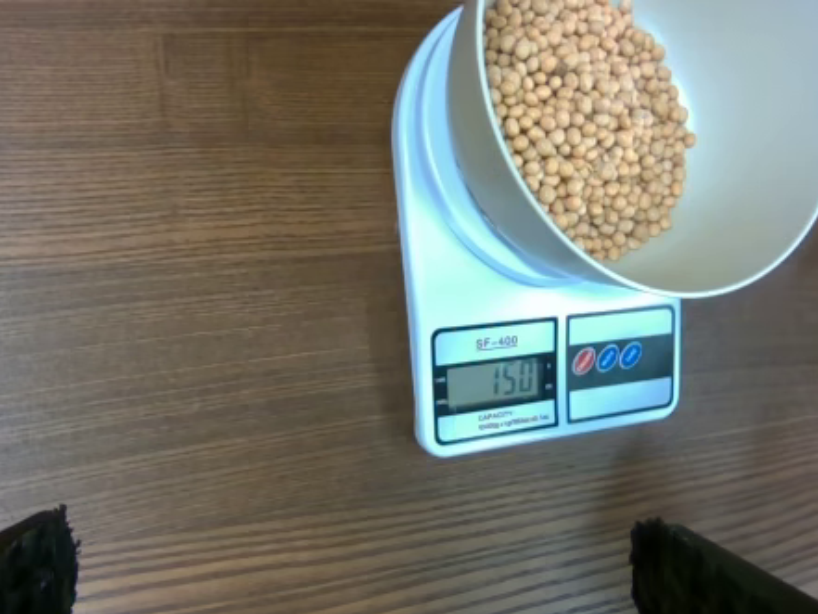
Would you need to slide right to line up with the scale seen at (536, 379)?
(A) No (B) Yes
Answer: (B) Yes
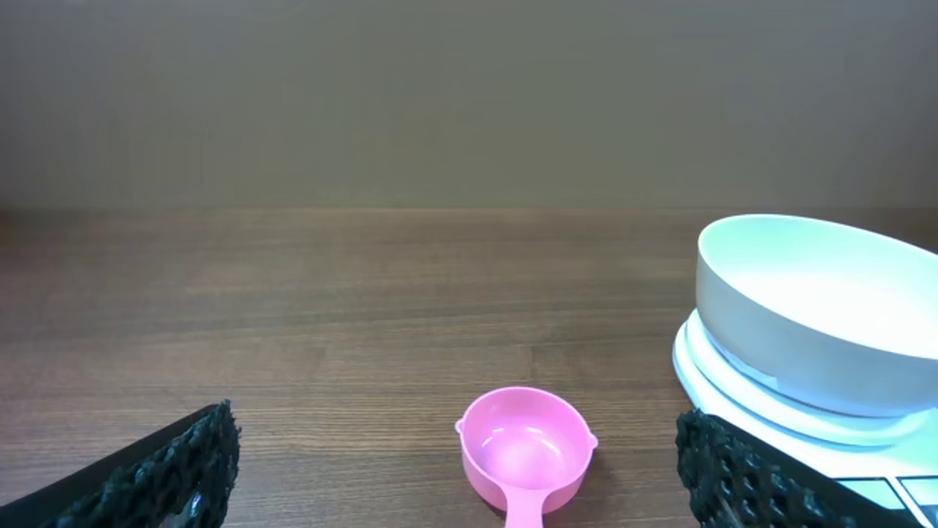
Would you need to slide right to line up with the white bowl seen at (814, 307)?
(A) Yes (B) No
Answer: (A) Yes
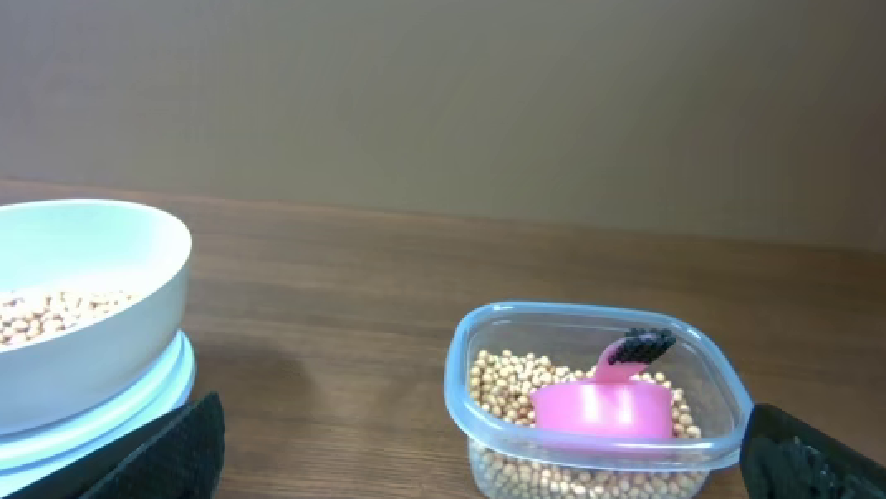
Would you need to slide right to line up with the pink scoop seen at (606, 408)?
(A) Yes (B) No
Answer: (A) Yes
